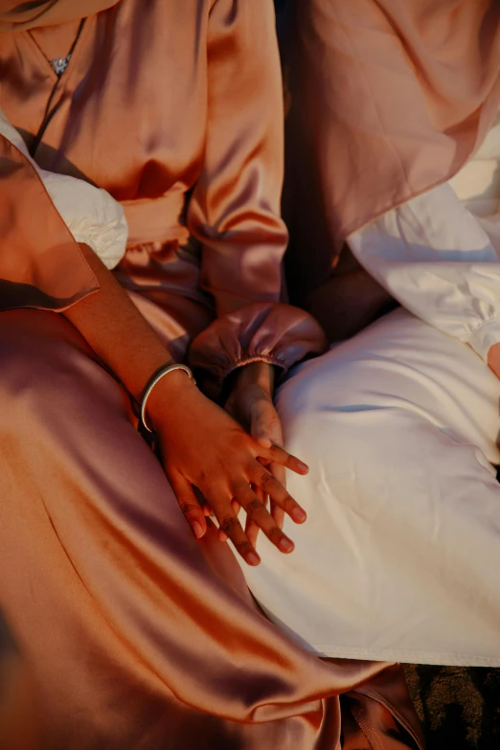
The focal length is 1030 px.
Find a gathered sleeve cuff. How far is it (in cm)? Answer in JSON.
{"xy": [257, 339], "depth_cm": 109.6}
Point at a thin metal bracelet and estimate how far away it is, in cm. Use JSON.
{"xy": [155, 382], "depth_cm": 101.7}
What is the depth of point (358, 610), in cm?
100.2
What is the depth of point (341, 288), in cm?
125.2
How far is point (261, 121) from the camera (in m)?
1.16
